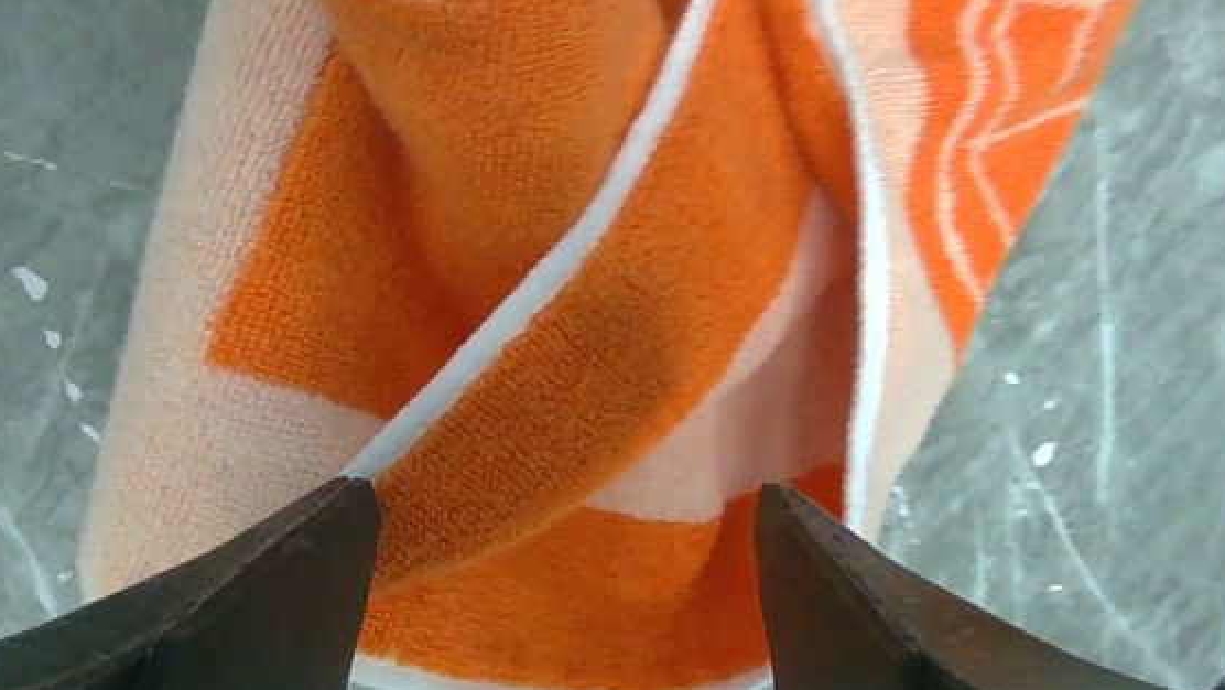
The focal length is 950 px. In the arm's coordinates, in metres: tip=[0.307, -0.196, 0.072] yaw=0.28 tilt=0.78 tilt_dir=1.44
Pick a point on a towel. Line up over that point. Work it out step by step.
Towel: at (606, 179)
Going straight down, the gripper lands at: (533, 475)
Offset right in the picture ≈ 0.013 m
Offset up in the picture ≈ 0.050 m
Picture right, in the arm's axes = (cos(yaw), sin(yaw)) = (cos(0.28), sin(0.28)) = (0.961, 0.276)
Picture up, in the arm's axes = (-sin(yaw), cos(yaw)) = (-0.276, 0.961)
Move = offset right × picture right + offset up × picture up = 0.013 × (0.961, 0.276) + 0.050 × (-0.276, 0.961) = (-0.001, 0.052) m
Target = tip + move = (0.307, -0.196) + (-0.001, 0.052) = (0.306, -0.144) m
Length of the move = √((-0.001)² + 0.052²) = 0.052 m
Lined up to begin with (within 0.02 m)? 0.052 ≥ 0.02, so no
